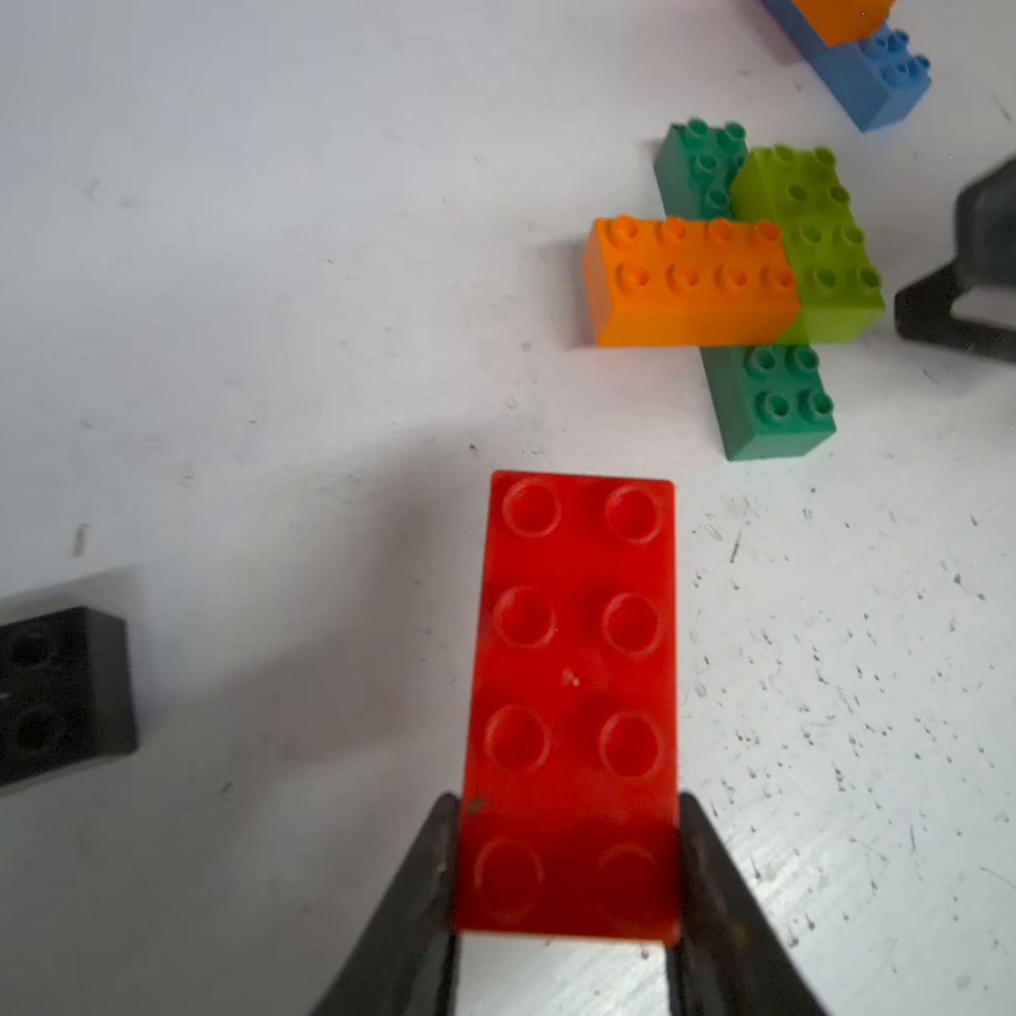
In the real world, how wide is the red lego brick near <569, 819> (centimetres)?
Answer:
approx. 3.0 cm
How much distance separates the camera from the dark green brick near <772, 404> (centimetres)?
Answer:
approx. 19.0 cm
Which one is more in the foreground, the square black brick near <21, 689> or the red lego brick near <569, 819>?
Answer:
the red lego brick
